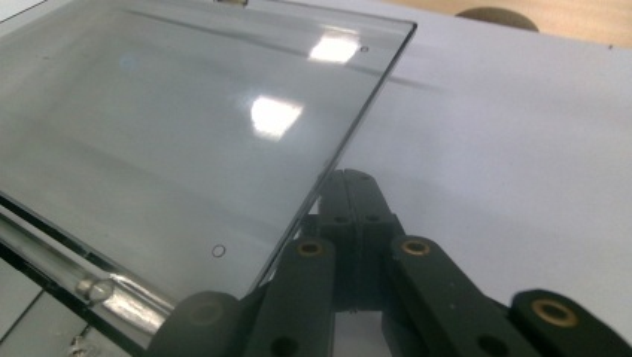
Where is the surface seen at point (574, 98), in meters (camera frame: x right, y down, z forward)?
(0.104, -0.032, 0.129)

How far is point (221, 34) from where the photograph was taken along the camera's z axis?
0.18 metres

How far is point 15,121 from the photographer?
16.2 cm

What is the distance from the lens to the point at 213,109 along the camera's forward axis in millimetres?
146

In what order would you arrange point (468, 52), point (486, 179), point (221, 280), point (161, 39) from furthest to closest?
point (161, 39), point (468, 52), point (486, 179), point (221, 280)

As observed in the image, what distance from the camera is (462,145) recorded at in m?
0.13

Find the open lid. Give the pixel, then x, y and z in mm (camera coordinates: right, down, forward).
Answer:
(185, 127), at (-57, -22, 141)

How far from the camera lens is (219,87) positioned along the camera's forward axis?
0.16 meters

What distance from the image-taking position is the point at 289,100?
0.15m

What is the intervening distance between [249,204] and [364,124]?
0.197 feet

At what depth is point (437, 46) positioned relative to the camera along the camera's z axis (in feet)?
0.50

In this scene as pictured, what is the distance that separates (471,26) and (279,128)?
0.11 m

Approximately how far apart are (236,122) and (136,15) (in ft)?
0.41

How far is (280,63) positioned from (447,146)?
0.09m

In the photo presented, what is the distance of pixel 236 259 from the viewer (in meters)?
0.10

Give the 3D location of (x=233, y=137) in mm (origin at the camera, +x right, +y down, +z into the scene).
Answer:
(-33, -16, 131)

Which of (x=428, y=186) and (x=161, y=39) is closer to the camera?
(x=428, y=186)

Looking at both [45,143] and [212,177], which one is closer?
[212,177]
